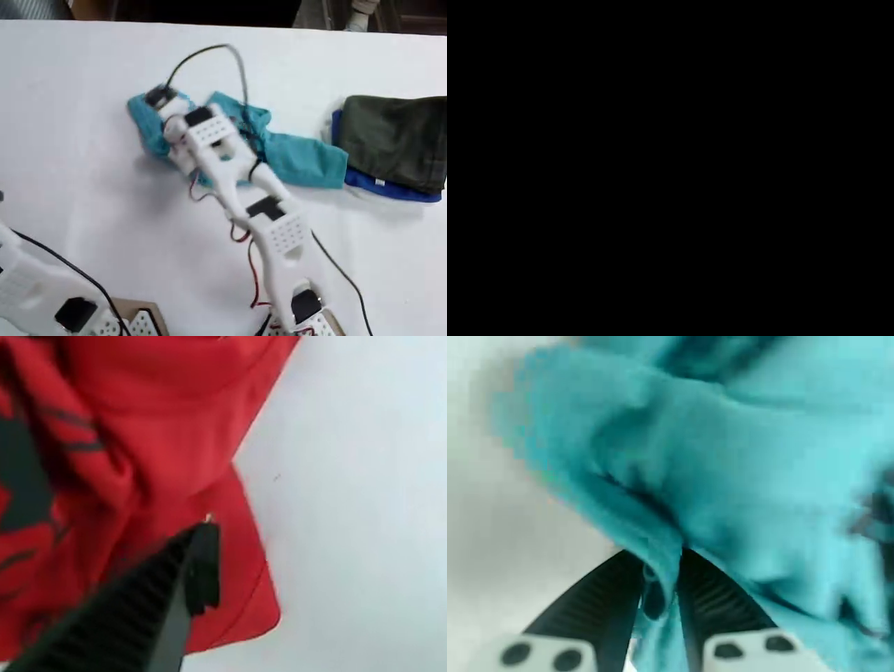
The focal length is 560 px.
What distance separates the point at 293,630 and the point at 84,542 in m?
0.09

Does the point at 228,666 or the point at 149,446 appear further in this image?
the point at 228,666

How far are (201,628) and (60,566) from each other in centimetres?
5.2

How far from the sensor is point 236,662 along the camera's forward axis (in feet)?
0.72

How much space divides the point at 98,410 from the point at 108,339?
1.7 centimetres

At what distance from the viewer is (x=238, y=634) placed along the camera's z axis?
0.640 ft

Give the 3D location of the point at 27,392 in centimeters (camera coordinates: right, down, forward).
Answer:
(-4.4, -2.5, 12.7)

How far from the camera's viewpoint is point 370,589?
199 mm

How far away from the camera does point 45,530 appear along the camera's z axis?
14.4 cm

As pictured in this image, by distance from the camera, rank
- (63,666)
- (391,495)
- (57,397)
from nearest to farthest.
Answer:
(63,666), (57,397), (391,495)

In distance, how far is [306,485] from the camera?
19.2cm

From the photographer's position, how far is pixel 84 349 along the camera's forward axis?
0.14 metres

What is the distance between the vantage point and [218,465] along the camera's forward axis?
0.16 metres

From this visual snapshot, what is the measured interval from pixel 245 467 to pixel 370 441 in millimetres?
43

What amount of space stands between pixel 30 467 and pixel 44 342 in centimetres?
3.3

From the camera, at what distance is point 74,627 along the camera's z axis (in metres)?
0.10

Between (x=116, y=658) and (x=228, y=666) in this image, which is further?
(x=228, y=666)

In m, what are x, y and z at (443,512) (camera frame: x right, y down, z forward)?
(0.073, 0.003, 0.186)

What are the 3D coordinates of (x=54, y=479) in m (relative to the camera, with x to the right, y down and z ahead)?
(-0.042, -0.006, 0.143)

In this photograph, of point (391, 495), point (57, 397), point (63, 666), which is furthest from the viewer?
point (391, 495)

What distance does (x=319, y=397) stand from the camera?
0.18m

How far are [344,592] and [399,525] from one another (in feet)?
0.10
